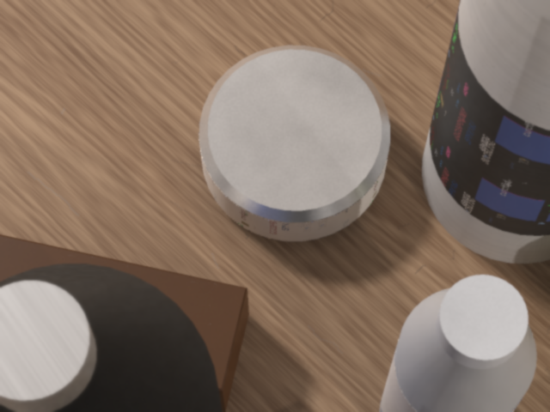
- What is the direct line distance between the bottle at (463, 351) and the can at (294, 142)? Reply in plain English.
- Just about 18.9cm.
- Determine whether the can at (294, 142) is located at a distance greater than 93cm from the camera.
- no
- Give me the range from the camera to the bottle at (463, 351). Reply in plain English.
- Maybe 53.5cm.
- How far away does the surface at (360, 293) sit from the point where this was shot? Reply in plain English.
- I'd estimate 71.3cm.
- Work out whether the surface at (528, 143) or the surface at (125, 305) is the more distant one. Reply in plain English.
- The surface at (528, 143) is further away.
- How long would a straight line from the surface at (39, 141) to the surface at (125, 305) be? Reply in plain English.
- About 30.9cm apart.
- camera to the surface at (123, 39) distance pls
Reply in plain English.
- The depth is 75.4cm.
